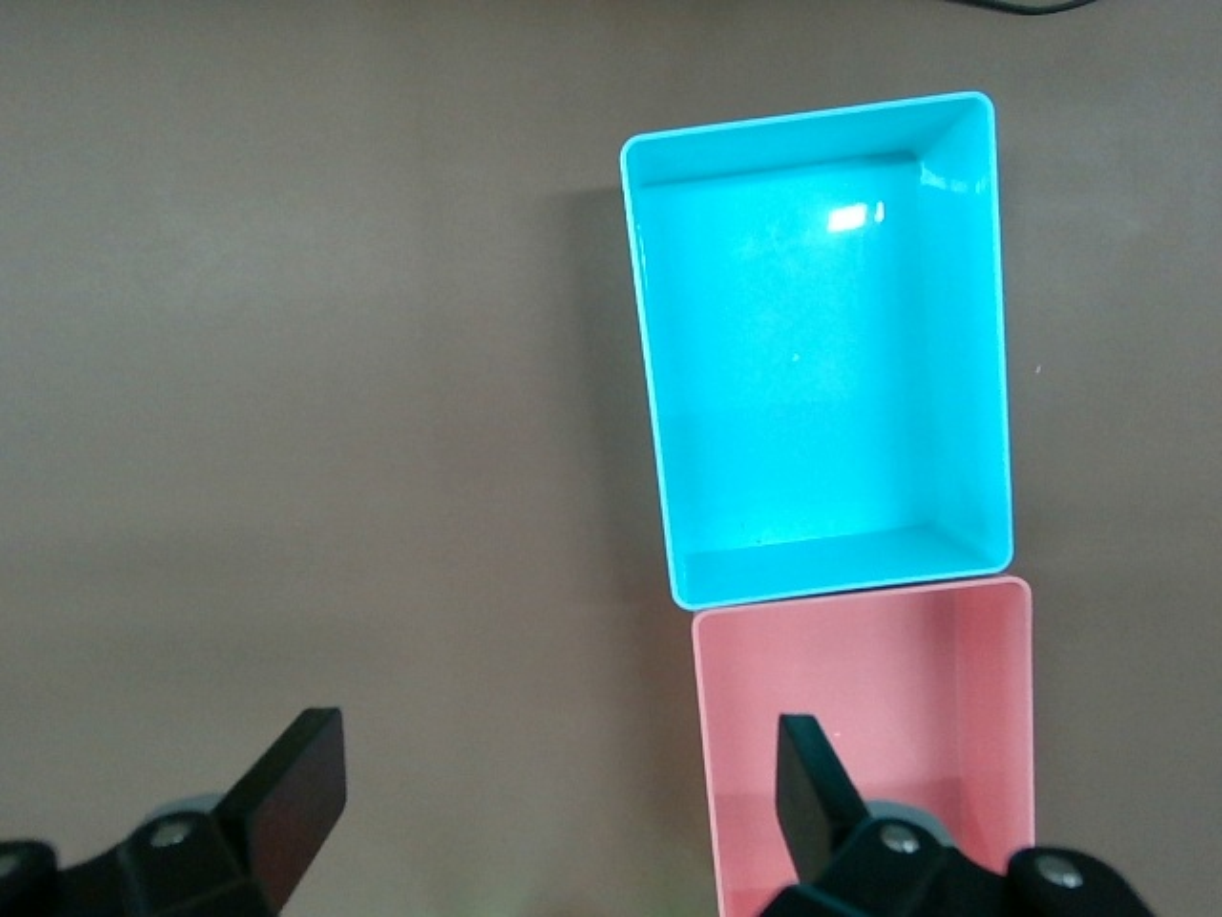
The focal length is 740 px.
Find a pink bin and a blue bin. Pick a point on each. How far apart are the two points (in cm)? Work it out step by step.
Pink bin: pixel (913, 677), depth ≈ 62.8 cm
Blue bin: pixel (816, 253), depth ≈ 57.6 cm
Gap across the image ≈ 36.1 cm
Depth gap = 62.8 − 57.6 = 5.2 cm
Distance = √(gap across the image² + depth gap²) = √(36.1² + 5.2²) = 36.5 cm
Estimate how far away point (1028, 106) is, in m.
0.559
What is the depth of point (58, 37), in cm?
55.6
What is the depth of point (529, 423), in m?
0.599
